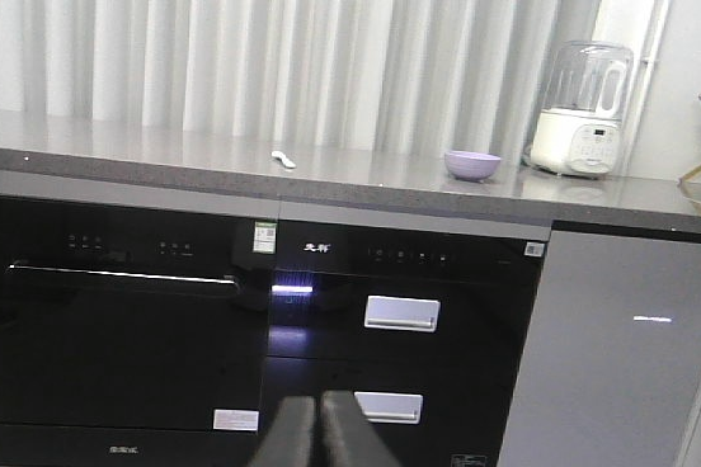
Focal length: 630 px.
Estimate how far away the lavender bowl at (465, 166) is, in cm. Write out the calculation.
Real size ≈ 11.3 cm
Edge pixels: (445, 164), (495, 169)
Size in pixels = √((495 − 445)² + (169 − 164)²) = 50 px
Distance = focal length × real size / size in pixels = 630 × 11.3 / 50 = 142.4 cm
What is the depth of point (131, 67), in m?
1.782
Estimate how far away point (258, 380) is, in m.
1.386
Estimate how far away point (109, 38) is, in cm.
173.2
